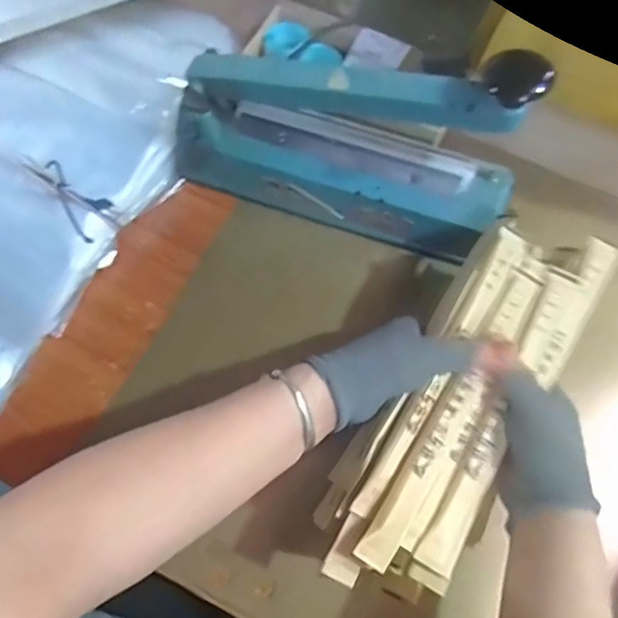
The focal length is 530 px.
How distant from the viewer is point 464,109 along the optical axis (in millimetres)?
376

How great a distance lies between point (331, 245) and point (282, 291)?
0.080 meters

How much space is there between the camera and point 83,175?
1.575 ft

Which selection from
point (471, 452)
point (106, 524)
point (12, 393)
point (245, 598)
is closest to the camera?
point (106, 524)

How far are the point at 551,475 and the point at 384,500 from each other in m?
0.113

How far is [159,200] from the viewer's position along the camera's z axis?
0.532 metres

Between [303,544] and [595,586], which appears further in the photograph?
[303,544]

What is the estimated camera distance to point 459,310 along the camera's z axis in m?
0.392

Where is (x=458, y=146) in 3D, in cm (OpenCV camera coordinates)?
(15.7, -17.0, 56.1)

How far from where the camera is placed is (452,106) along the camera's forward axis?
0.378 m

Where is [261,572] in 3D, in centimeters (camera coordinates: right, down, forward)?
(-3.7, 20.7, 42.0)

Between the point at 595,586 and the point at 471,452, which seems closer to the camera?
the point at 595,586

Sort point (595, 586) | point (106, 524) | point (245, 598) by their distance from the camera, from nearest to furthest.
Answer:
point (106, 524), point (595, 586), point (245, 598)

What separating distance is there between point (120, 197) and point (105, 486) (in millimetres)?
282

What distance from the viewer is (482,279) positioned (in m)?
0.395

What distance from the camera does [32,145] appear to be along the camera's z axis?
489 mm

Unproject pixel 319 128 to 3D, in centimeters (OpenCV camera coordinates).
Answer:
(0.9, -15.2, 45.2)

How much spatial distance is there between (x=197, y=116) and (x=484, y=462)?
36.4cm

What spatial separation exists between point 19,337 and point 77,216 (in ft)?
0.380

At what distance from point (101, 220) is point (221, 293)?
0.152 meters

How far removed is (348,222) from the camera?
50.4 centimetres

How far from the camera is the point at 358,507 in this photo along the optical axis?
1.162 feet
